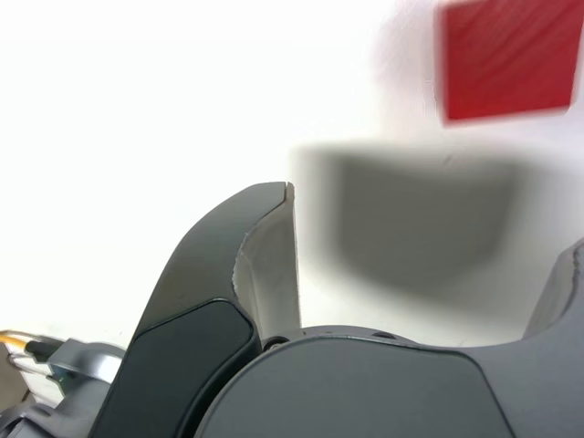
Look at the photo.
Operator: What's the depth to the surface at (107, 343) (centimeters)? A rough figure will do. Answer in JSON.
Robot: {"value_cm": 36}
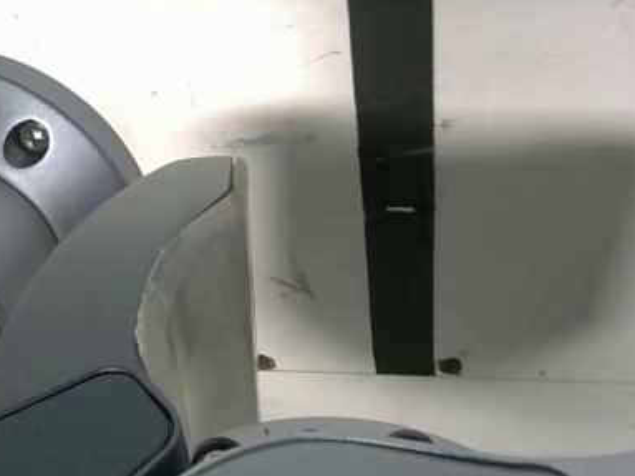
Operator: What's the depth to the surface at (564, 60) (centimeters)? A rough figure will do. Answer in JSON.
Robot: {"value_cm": 16}
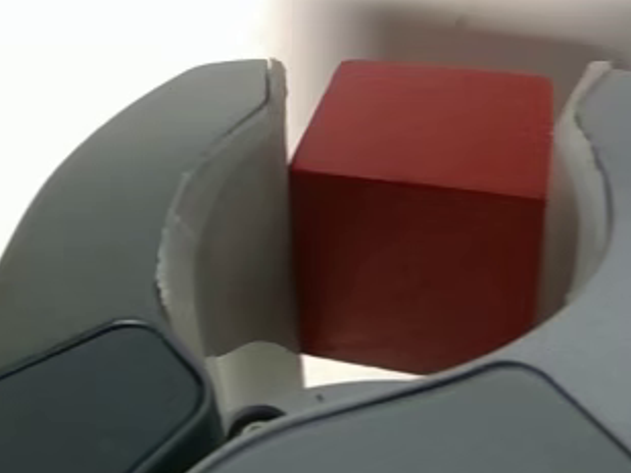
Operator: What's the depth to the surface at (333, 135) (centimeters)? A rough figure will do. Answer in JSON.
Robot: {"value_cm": 12}
